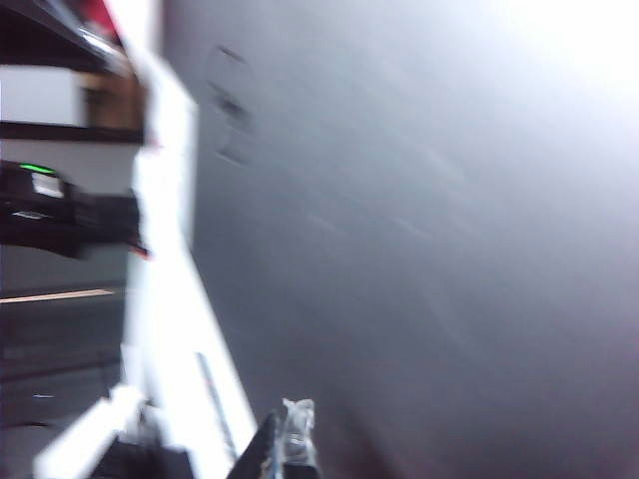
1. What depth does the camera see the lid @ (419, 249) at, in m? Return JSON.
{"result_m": 0.127}
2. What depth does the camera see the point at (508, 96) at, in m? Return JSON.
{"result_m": 0.100}
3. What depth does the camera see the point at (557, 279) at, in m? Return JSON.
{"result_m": 0.092}
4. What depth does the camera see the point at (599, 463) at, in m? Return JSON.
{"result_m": 0.086}
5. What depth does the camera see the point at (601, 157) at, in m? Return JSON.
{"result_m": 0.083}
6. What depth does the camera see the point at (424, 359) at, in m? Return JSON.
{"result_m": 0.128}
